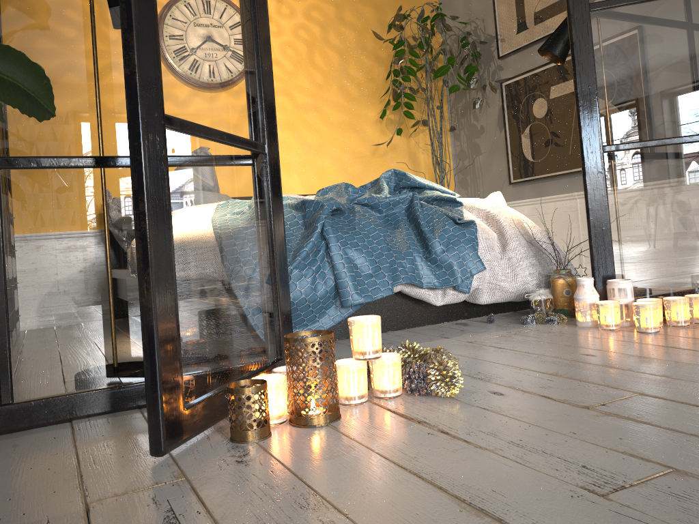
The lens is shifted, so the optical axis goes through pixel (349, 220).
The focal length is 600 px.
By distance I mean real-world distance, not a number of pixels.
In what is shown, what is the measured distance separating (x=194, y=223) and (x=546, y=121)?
11.7 feet

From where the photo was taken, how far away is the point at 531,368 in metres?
1.63

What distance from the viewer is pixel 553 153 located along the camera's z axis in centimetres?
428

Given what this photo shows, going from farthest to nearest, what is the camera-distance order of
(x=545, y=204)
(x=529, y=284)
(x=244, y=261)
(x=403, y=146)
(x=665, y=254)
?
(x=403, y=146) → (x=545, y=204) → (x=529, y=284) → (x=665, y=254) → (x=244, y=261)

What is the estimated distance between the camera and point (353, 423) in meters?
1.27

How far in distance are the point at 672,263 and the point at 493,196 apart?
0.87 m

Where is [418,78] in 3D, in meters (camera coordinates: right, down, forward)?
(0.58, -1.20, 5.10)

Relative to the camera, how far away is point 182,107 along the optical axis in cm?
131

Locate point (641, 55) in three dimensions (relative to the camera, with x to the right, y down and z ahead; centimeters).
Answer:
(110, -62, 228)

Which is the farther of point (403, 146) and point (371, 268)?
point (403, 146)

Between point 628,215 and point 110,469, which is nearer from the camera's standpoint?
point 110,469

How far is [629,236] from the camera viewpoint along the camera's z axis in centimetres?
229

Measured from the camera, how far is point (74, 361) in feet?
4.87

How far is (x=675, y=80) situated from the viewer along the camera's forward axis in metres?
2.25

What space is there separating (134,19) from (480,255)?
5.72 ft

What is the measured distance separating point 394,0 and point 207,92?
164 inches

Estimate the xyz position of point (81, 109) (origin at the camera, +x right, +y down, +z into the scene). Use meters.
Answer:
(-0.68, -0.28, 1.53)

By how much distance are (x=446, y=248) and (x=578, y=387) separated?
109cm

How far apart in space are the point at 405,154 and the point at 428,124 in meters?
0.42

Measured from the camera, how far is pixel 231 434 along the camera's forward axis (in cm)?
121

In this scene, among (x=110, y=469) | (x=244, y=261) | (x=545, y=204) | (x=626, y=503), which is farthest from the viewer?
(x=545, y=204)

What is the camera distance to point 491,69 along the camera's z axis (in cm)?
484

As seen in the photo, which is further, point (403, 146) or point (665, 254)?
point (403, 146)
